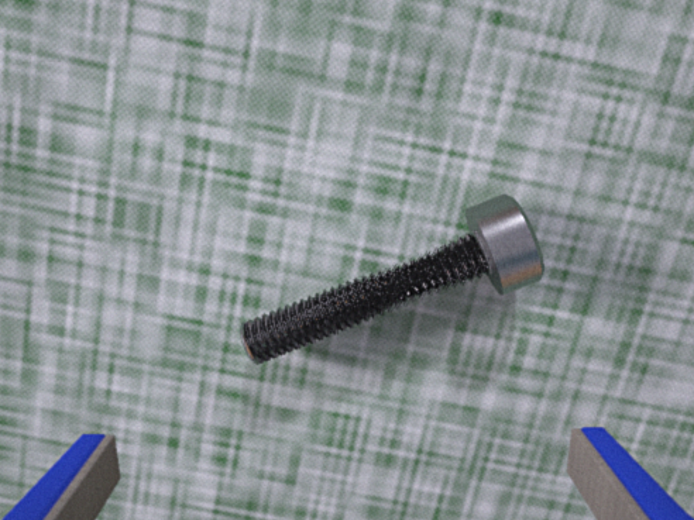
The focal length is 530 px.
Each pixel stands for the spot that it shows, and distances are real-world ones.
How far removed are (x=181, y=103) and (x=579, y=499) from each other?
0.861 ft

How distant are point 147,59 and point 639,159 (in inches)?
8.29

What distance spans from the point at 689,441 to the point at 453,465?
112mm

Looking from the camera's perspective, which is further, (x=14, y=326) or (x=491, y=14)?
(x=14, y=326)

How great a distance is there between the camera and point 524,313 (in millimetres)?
241

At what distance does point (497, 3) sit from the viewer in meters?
0.214

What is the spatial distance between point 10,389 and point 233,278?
12.3 centimetres

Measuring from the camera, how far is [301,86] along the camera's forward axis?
0.728 feet

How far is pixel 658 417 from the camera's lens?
0.251m

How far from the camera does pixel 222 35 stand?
0.717 feet

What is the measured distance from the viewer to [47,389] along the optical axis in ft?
0.834

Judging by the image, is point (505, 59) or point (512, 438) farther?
point (512, 438)

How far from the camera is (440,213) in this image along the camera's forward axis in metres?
0.232

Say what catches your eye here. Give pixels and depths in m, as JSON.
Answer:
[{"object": "bolt", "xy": [484, 251], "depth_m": 0.207}]

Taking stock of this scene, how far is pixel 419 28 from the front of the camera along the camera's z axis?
0.216m

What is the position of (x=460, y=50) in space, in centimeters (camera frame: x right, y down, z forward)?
(4.6, -8.6, 21.8)

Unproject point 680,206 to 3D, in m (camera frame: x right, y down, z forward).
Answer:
(0.144, -0.023, 0.229)
